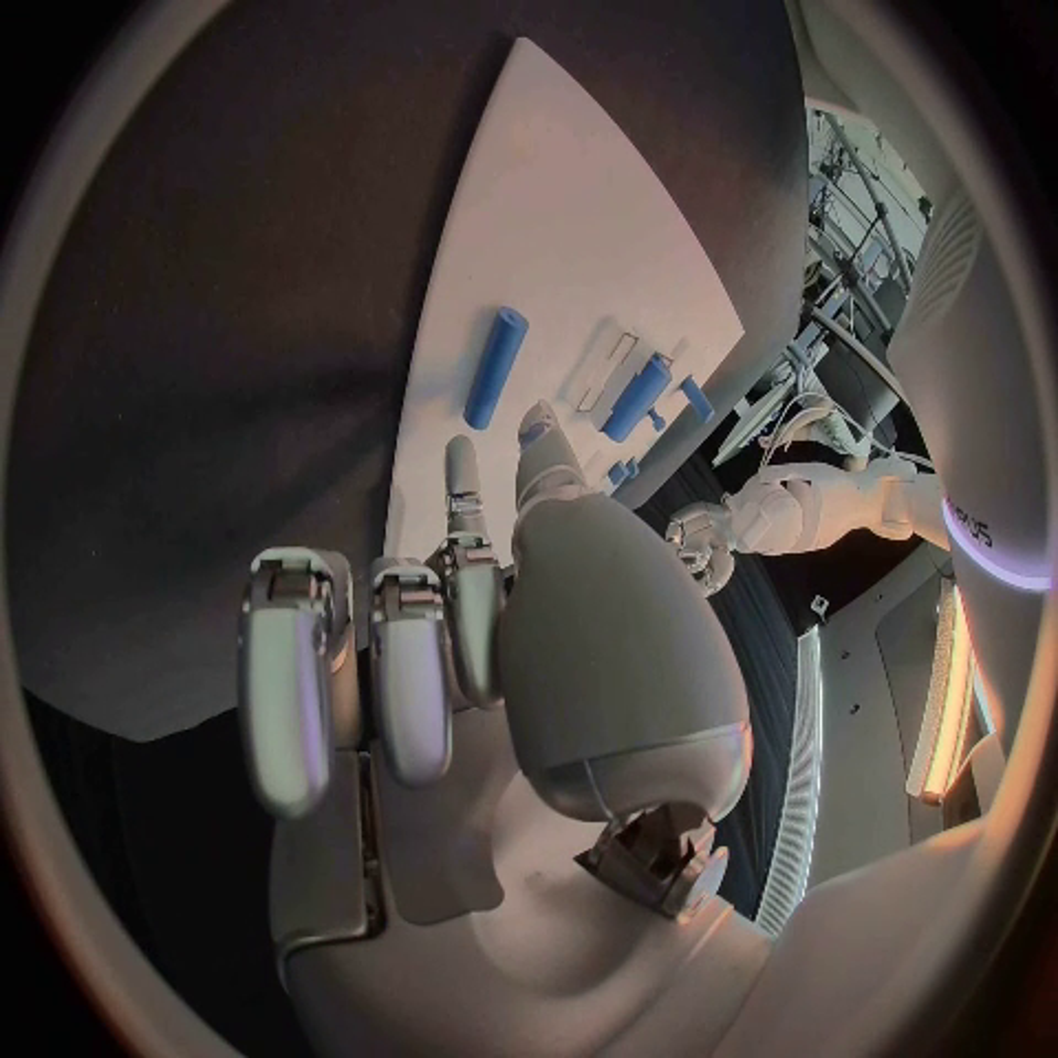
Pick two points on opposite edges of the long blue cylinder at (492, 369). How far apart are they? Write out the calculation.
Physical size ≈ 4.8 cm
Opposite edges: (471, 424), (516, 312)
Size in pixels = √((516 - 471)² + (424 - 312)²) = 121 px
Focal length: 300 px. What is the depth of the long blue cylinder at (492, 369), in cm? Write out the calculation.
Distance from the camera = focal length · physical size / size in pixels = 300 · 4.8 / 121 = 11.9 cm
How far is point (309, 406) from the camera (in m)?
0.100
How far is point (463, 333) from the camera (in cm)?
11.7
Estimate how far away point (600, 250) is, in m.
0.117
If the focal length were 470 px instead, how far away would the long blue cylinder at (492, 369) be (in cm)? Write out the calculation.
Distance from the camera = focal length · physical size / size in pixels = 470 · 4.8 / 121 = 18.6 cm
